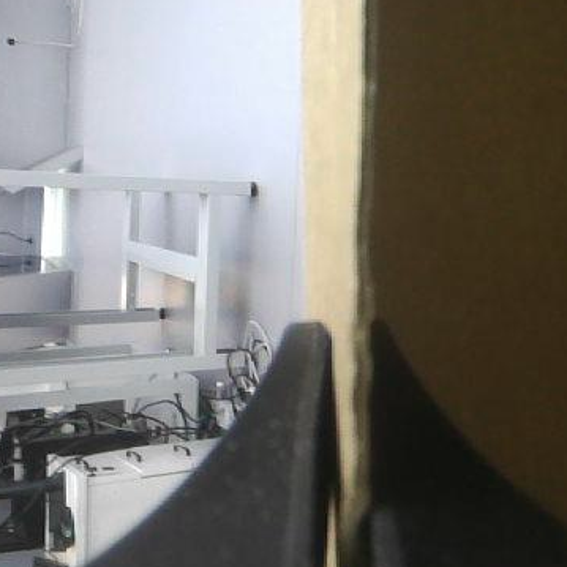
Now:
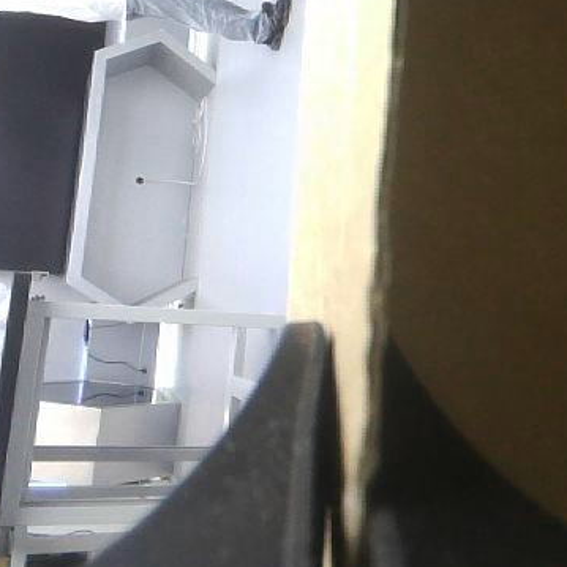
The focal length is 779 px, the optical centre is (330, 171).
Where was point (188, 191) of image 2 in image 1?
[67, 54]
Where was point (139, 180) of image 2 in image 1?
[10, 41]
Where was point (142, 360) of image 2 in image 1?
[27, 230]
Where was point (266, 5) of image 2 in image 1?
out of view
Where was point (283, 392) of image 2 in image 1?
on the gripper
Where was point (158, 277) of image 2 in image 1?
[40, 144]
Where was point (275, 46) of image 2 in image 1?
out of view
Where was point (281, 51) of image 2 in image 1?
out of view
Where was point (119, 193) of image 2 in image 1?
out of view
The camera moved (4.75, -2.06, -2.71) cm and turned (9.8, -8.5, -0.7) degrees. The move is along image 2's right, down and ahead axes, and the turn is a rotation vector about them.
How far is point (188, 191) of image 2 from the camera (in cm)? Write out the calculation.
Match in image 1: (67, 54)
Lens distortion: small
Without the rotation = (67, 54) rotated by (-9.8, 8.5, 0.7) degrees = (193, 188)
Parallax in x = 193 - 188 = 5 px, too small to triangulate
Depth by eye ≈ 480.8 cm
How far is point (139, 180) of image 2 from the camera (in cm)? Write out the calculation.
Match in image 1: (10, 41)
Lens distortion: small
Without the rotation = (10, 41) rotated by (-9.8, 8.5, 0.7) degrees = (142, 176)
Parallax in y = 176 - 180 = -4 px, too small to triangulate
Depth by eye ≈ 470.3 cm
